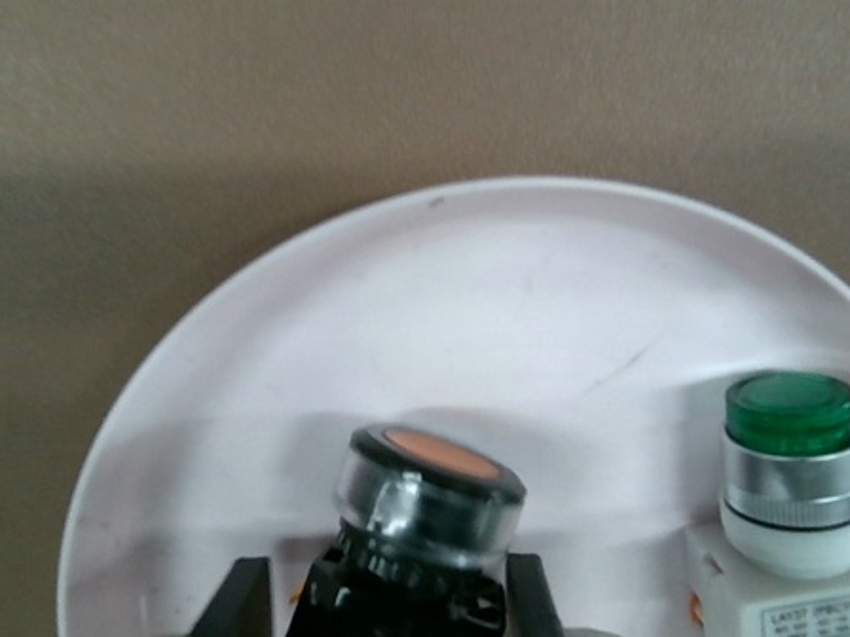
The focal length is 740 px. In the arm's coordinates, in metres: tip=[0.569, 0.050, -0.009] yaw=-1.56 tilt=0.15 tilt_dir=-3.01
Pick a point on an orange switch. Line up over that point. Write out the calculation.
Orange switch: at (424, 491)
Going straight down, the gripper lands at: (388, 595)
Offset right in the image ≈ 0.009 m
Offset up in the image ≈ 0.036 m
Image right, in the arm's axes = (cos(yaw), sin(yaw)) = (cos(-1.56), sin(-1.56)) = (0.011, -1.000)
Image up, in the arm's axes = (-sin(yaw), cos(yaw)) = (1.000, 0.011)
Move = offset right * image right + offset up * image up = 0.009 * (0.011, -1.000) + 0.036 * (1.000, 0.011) = (0.036, -0.009) m
Target = tip + move = (0.569, 0.050) + (0.036, -0.009) = (0.605, 0.041) m
Length of the move = sqrt(0.036^2 + (-0.009)^2) = 0.037 m
Lined up before the move (within 0.02 m)? 0.037 >= 0.02, so no
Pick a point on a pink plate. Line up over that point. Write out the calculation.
Pink plate: at (488, 311)
Going straight down, the gripper lands at: (388, 595)
Offset right in the image ≈ 0.023 m
Offset up in the image ≈ 0.066 m
Image right, in the arm's axes = (cos(yaw), sin(yaw)) = (cos(-1.56), sin(-1.56)) = (0.011, -1.000)
Image up, in the arm's axes = (-sin(yaw), cos(yaw)) = (1.000, 0.011)
Move = offset right * image right + offset up * image up = 0.023 * (0.011, -1.000) + 0.066 * (1.000, 0.011) = (0.066, -0.022) m
Target = tip + move = (0.569, 0.050) + (0.066, -0.022) = (0.635, 0.028) m
Length of the move = sqrt(0.066^2 + (-0.022)^2) = 0.070 m
Lined up before the move (within 0.02 m)? 0.070 >= 0.02, so no
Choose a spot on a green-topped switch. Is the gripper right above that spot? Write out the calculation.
Green-topped switch: at (790, 480)
Going straight down, the gripper lands at: (388, 595)
Offset right in the image ≈ 0.077 m
Offset up in the image ≈ 0.037 m
Image right, in the arm's axes = (cos(yaw), sin(yaw)) = (cos(-1.56), sin(-1.56)) = (0.011, -1.000)
Image up, in the arm's axes = (-sin(yaw), cos(yaw)) = (1.000, 0.011)
Move = offset right * image right + offset up * image up = 0.077 * (0.011, -1.000) + 0.037 * (1.000, 0.011) = (0.038, -0.077) m
Target = tip + move = (0.569, 0.050) + (0.038, -0.077) = (0.607, -0.027) m
Length of the move = sqrt(0.038^2 + (-0.077)^2) = 0.086 m
Lined up (within 0.02 m)? 0.086 >= 0.02, so no
